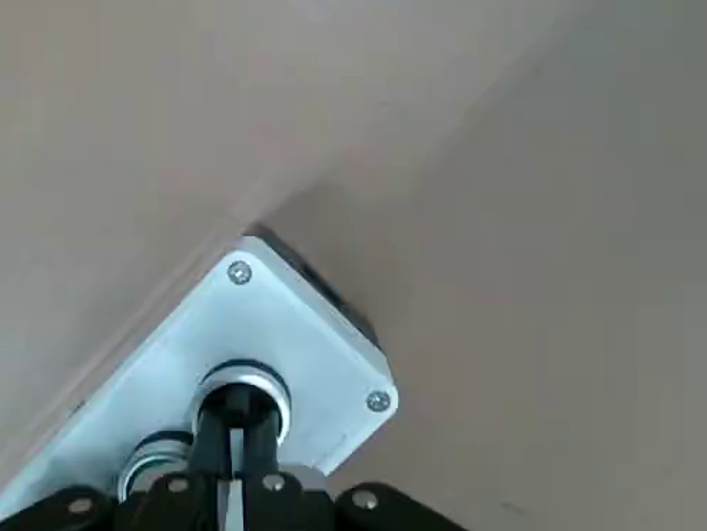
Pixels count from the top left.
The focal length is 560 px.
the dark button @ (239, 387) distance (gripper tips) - 1.3 centimetres
